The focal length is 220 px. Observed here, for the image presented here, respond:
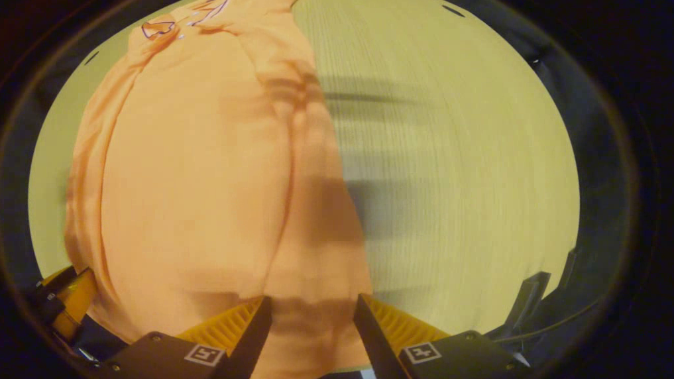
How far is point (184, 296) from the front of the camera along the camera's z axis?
0.320 ft

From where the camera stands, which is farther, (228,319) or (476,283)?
(476,283)

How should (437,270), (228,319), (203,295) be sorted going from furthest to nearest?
(437,270), (203,295), (228,319)

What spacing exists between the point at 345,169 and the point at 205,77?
0.135m

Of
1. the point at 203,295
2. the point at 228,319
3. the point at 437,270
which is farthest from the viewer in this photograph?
the point at 437,270

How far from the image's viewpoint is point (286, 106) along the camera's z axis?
123 millimetres

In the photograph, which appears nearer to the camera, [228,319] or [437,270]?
[228,319]

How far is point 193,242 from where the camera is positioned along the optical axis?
0.347 ft

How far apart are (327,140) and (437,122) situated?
0.281 feet

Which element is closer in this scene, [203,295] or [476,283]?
[203,295]

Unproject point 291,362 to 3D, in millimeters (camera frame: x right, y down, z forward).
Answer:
(-29, 141, 102)

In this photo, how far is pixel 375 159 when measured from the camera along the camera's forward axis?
0.130 metres

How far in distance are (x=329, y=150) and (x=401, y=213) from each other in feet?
0.201

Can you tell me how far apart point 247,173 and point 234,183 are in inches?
0.42

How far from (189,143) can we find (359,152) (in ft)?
0.363

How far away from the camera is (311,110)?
4.89 inches

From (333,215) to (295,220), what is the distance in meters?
0.022

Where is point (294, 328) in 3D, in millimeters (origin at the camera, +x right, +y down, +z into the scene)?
(-25, 103, 109)

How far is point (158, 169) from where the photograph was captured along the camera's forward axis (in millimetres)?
107

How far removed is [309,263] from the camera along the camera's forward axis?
0.114 meters

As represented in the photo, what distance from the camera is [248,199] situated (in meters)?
0.114

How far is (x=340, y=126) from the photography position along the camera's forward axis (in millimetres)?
130

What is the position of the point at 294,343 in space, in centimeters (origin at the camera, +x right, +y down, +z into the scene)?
(-2.6, 11.9, 10.7)
